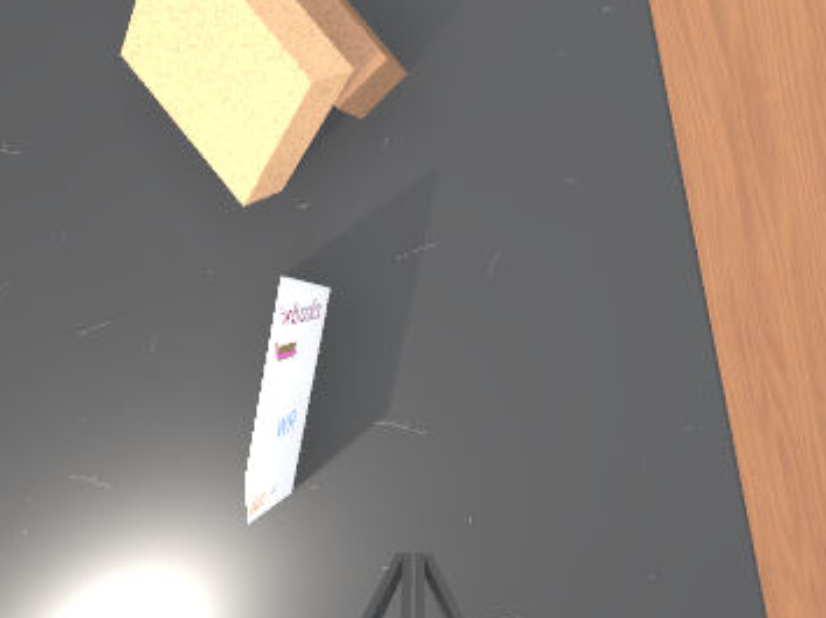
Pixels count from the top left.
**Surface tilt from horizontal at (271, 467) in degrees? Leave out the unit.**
90

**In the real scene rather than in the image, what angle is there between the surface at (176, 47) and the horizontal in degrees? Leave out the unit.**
31

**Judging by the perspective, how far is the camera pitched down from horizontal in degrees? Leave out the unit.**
73

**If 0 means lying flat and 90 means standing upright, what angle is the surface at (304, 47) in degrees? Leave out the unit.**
59

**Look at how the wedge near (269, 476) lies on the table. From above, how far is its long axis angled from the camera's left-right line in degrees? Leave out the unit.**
78

